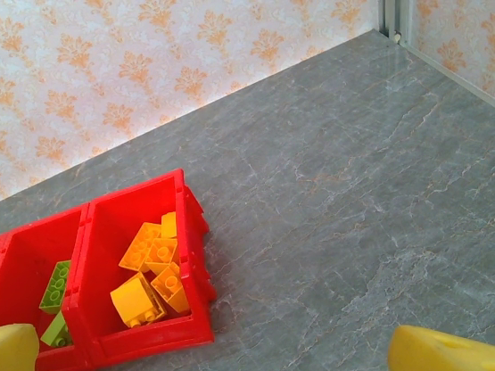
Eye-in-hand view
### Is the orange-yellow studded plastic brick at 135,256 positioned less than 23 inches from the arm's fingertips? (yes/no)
yes

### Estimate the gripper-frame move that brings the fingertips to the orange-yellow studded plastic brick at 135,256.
3.5 inches left, 5.8 inches down, 10.4 inches forward

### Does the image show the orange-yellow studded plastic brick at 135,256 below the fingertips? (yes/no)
no

